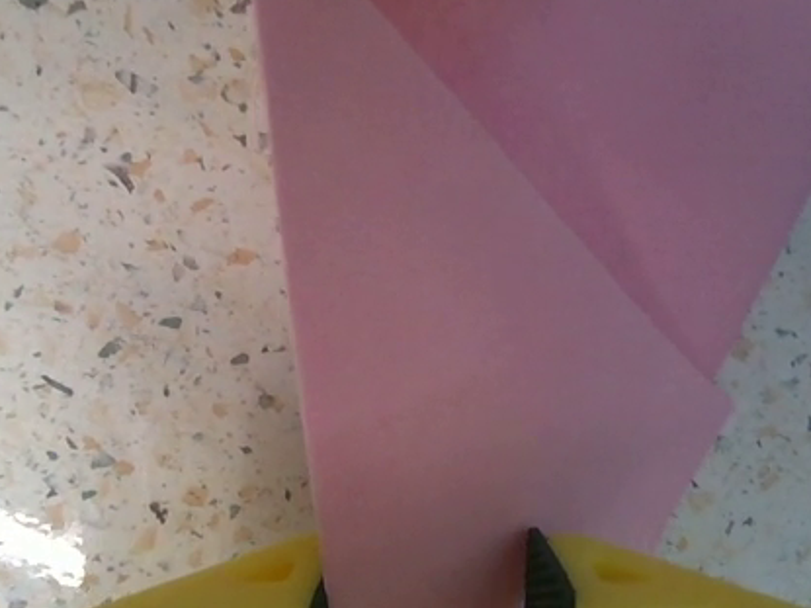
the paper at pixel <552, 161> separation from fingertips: 55 mm
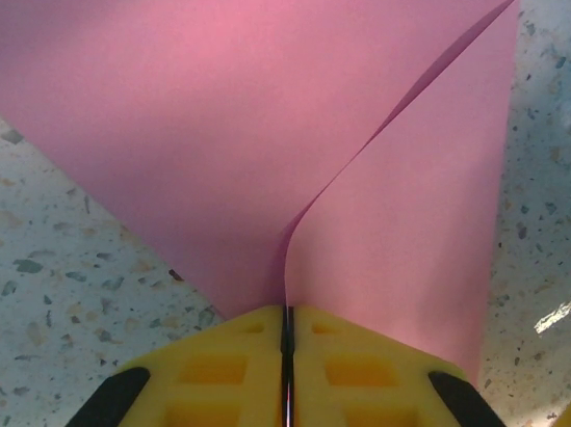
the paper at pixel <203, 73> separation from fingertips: 59 mm
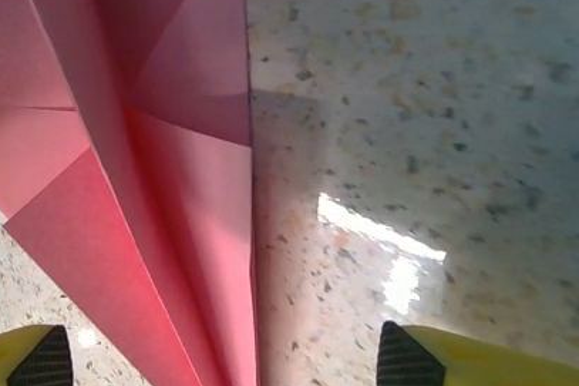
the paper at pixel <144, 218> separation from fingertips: 45 mm
